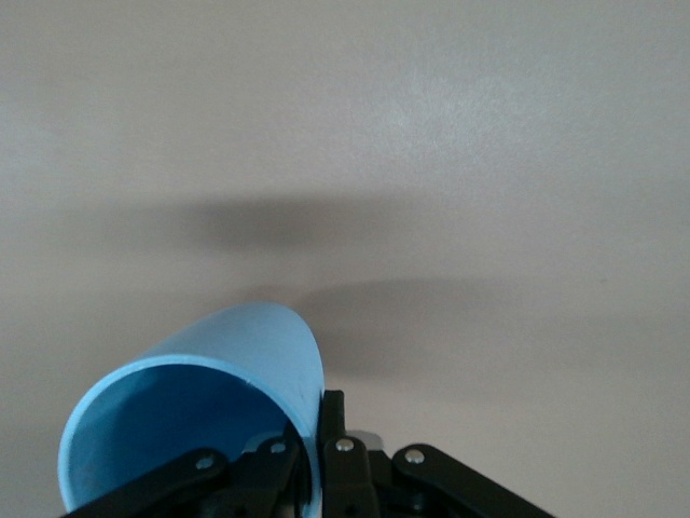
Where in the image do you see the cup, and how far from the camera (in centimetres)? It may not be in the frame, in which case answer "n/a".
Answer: (205, 411), 18.8 cm
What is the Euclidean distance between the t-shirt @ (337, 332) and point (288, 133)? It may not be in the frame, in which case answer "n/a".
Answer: n/a
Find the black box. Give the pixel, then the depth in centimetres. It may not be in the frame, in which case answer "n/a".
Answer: n/a
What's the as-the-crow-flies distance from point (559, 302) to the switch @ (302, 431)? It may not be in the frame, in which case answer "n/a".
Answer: n/a
